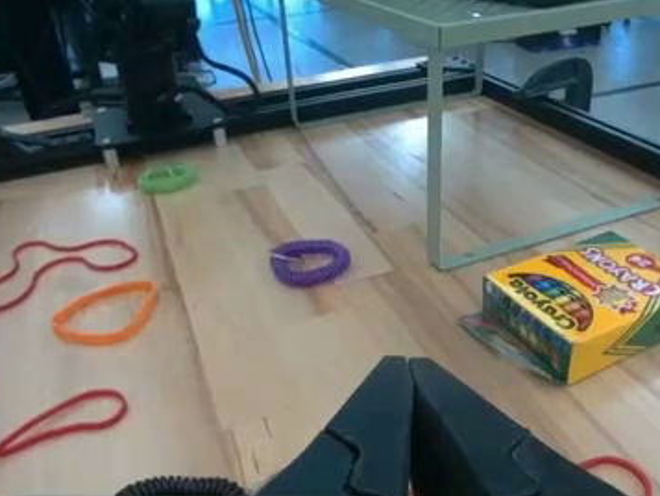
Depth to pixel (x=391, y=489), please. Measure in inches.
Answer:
About 2.3 inches.
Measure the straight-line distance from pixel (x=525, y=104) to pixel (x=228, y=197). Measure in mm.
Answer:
Approximately 334 millimetres.
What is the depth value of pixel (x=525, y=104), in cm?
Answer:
63.3 centimetres or so.
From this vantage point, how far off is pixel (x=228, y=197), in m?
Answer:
0.516 metres from the camera.
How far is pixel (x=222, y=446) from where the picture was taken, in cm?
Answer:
I'd estimate 27.9 centimetres.
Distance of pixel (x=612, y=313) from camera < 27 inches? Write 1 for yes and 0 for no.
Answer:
1
